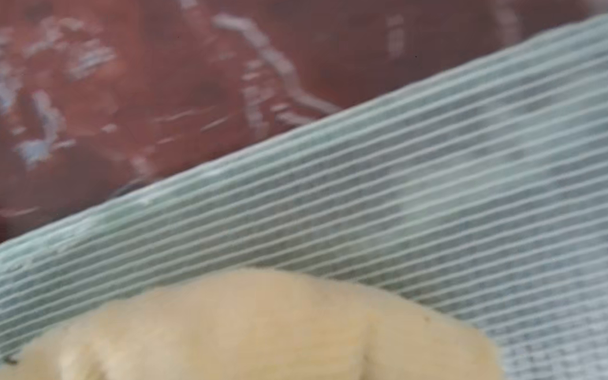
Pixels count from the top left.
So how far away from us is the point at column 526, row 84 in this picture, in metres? Around 0.090 metres.
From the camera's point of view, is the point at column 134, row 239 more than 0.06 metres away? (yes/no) Yes.
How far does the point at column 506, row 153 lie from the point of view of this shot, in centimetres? Around 9.2 centimetres.
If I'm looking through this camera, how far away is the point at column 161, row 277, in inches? Around 4.0 inches.
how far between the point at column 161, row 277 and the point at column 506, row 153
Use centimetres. Around 8.9 centimetres.
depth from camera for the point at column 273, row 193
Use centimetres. Around 9.6 centimetres.
